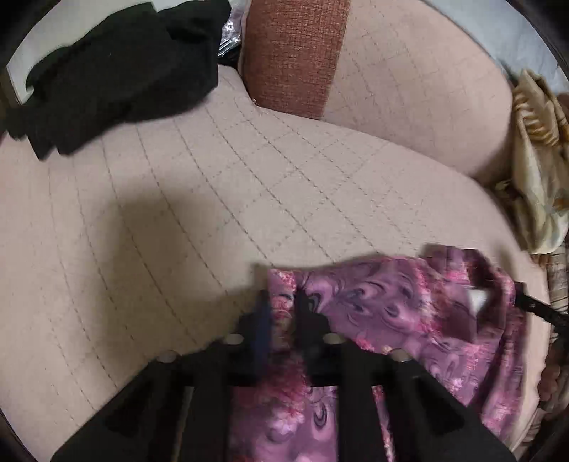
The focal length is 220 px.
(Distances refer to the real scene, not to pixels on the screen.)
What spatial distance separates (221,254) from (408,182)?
20.3cm

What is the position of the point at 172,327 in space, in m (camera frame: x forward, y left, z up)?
(0.105, 0.063, -0.051)

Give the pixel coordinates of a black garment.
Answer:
[117,71]

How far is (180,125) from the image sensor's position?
0.516ft

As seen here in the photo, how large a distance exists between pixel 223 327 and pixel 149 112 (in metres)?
0.184

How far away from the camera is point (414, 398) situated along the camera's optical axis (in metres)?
0.045

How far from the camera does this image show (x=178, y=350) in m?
0.101

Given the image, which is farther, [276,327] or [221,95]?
[221,95]

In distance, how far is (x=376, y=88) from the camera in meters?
0.183

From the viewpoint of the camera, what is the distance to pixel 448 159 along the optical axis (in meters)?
0.244

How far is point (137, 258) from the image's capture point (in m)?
0.113

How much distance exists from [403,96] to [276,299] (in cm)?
25.3

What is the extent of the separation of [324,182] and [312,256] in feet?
0.221

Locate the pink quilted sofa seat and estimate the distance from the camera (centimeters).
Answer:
(178,220), 12.9 centimeters

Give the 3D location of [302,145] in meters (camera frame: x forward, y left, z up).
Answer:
(0.189, -0.018, 0.086)

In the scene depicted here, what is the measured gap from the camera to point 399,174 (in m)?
0.208

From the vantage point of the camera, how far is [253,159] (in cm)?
16.5

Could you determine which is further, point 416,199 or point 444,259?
point 416,199

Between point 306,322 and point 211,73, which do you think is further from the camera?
point 211,73
